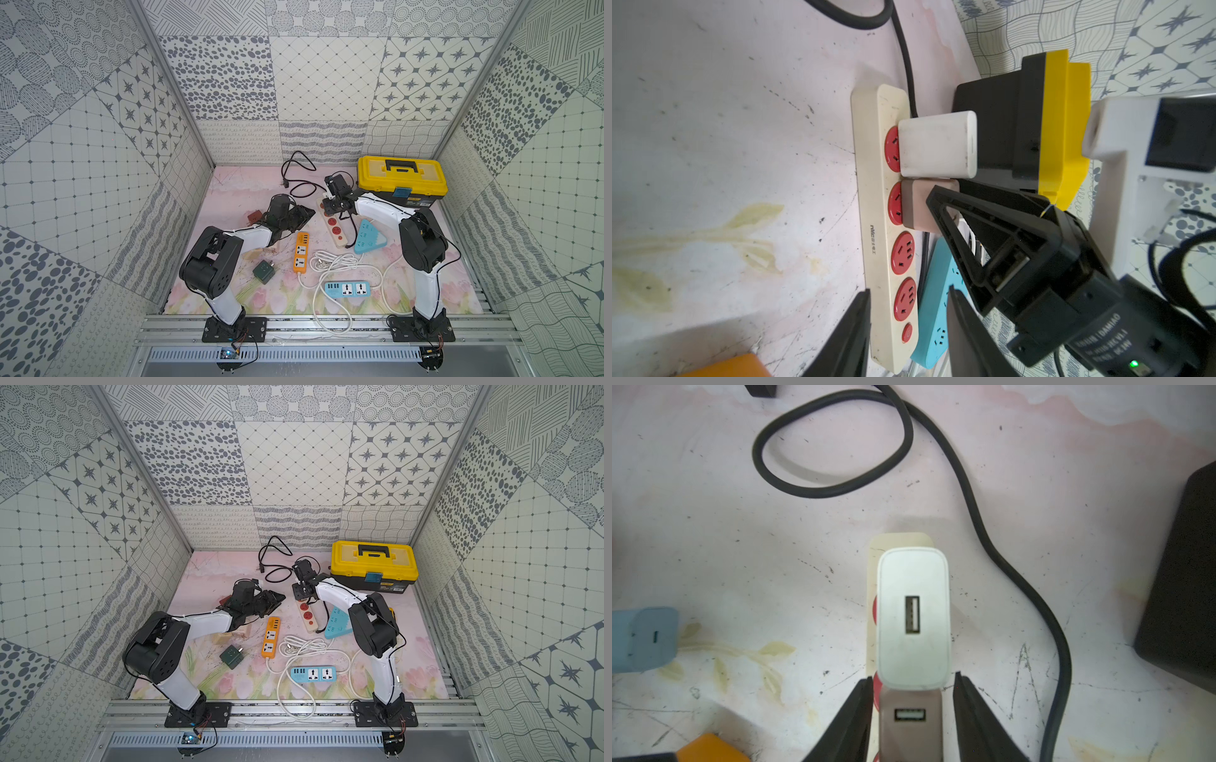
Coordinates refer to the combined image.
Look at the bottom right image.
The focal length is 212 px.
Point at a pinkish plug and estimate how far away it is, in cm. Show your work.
Location: (911, 737)
Endpoints: (879, 724), (942, 724)
Span in pixels = 942 − 879 = 63 px
True span ≈ 2.4 cm
Distance = focal length × true span ÷ span in pixels = 212 × 2.4 ÷ 63 = 8.1 cm
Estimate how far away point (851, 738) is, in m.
0.065
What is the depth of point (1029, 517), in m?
0.168
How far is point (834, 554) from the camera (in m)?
0.172
